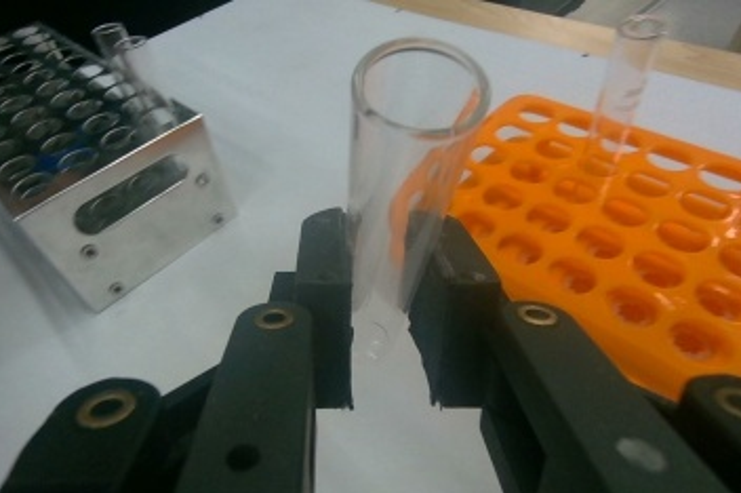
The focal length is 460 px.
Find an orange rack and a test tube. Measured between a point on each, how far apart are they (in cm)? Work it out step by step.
Orange rack: pixel (651, 247), depth ~ 17.9 cm
Test tube: pixel (641, 32), depth ~ 16.0 cm
Gap across the image ~ 7.7 cm
Depth gap = 17.9 - 16.0 = 1.9 cm
Straight-line distance = sqrt(gap across the image**2 + depth gap**2) = sqrt(7.7**2 + 1.9**2) = 7.9 cm
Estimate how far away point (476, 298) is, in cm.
7.7
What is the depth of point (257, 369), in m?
0.062
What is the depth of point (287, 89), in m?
0.395
